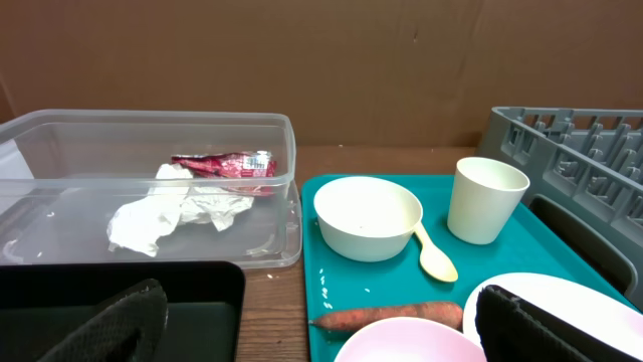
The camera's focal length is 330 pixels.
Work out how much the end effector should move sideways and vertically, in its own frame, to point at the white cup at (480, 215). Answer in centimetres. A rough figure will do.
Right: 17 centimetres, down: 12 centimetres.

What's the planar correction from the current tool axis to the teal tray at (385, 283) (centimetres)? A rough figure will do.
Right: 6 centimetres, down: 16 centimetres.

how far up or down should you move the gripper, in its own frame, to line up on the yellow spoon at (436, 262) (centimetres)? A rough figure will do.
Down: 15 centimetres.

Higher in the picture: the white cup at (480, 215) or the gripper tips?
The white cup at (480, 215).

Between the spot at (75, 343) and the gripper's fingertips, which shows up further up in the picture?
The gripper's fingertips.

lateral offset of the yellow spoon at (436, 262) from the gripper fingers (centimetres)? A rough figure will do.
Right: 12 centimetres.

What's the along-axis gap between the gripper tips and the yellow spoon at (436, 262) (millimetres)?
196 millimetres.

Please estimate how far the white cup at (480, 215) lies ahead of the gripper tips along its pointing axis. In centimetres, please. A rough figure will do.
23 centimetres.

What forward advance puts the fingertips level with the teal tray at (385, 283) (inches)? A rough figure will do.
7 inches.

